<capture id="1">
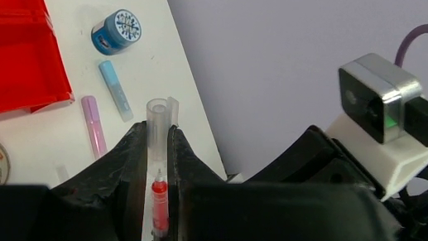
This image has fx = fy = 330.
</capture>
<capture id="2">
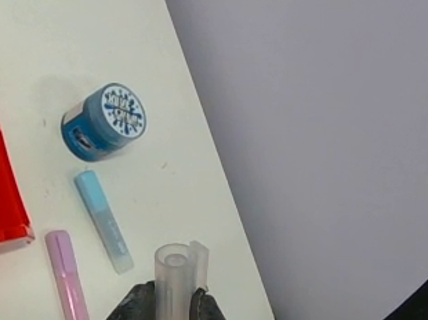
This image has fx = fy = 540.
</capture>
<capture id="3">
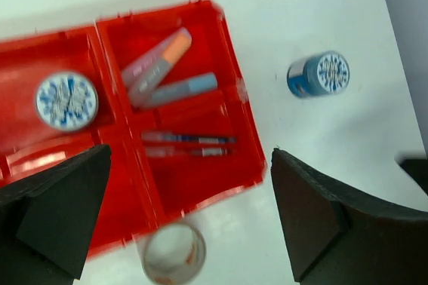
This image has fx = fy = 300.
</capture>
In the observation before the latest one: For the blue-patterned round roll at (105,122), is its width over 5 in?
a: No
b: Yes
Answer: a: No
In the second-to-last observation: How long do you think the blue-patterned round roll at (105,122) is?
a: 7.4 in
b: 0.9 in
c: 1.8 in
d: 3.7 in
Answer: d: 3.7 in
